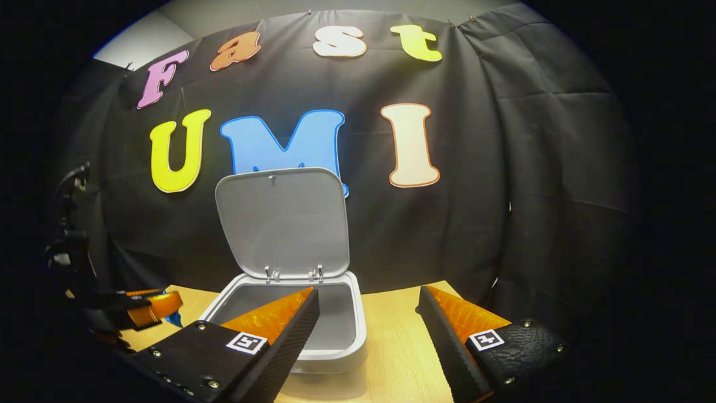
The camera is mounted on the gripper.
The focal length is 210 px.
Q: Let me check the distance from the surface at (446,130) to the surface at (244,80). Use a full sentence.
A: The direct distance between the surface at (446,130) and the surface at (244,80) works out to 686 millimeters.
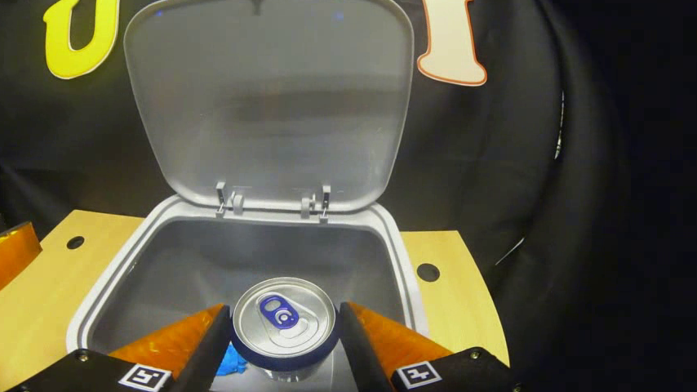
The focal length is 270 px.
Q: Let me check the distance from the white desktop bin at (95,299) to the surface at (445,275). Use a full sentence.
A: The direct distance between the white desktop bin at (95,299) and the surface at (445,275) works out to 582 millimeters.
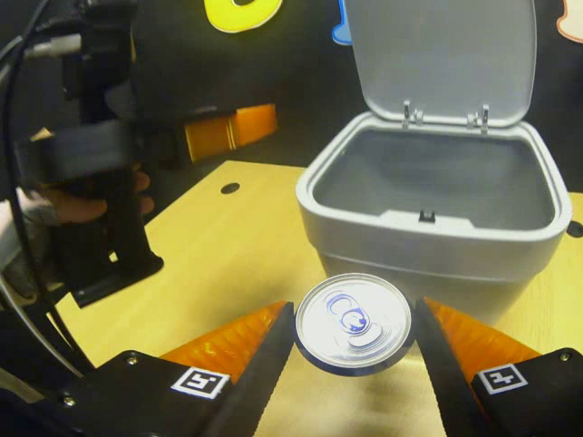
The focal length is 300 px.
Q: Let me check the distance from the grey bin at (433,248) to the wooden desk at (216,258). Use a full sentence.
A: The direct distance between the grey bin at (433,248) and the wooden desk at (216,258) works out to 458 millimeters.
